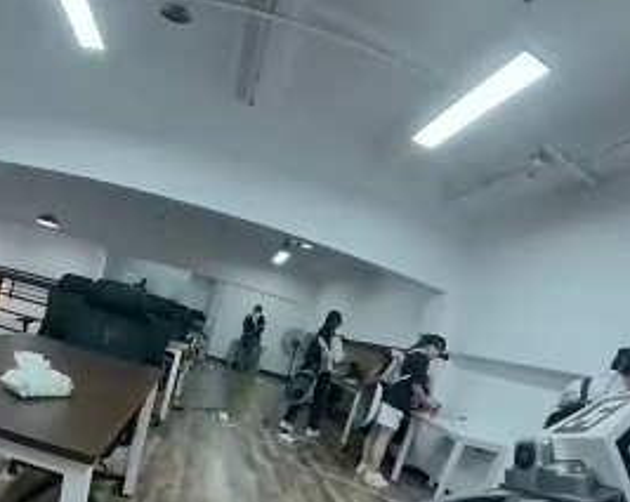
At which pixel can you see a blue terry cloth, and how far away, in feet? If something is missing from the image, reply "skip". skip
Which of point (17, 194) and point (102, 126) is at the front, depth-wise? I'd say point (102, 126).
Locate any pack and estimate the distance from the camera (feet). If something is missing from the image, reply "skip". (36, 375), 2.4 ft
